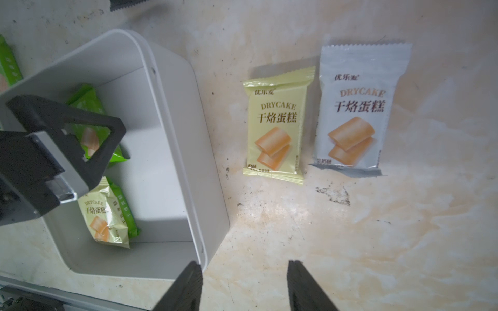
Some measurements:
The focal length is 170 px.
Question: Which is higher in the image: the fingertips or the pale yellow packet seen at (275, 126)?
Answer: In the image, the pale yellow packet seen at (275, 126) appears higher than the fingertips.

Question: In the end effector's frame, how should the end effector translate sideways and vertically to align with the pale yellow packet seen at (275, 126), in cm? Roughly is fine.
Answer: Move the gripper 2 centimeters right and 5 centimeters up.

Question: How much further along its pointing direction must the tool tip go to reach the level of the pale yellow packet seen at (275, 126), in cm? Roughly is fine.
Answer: It's 8 centimeters.

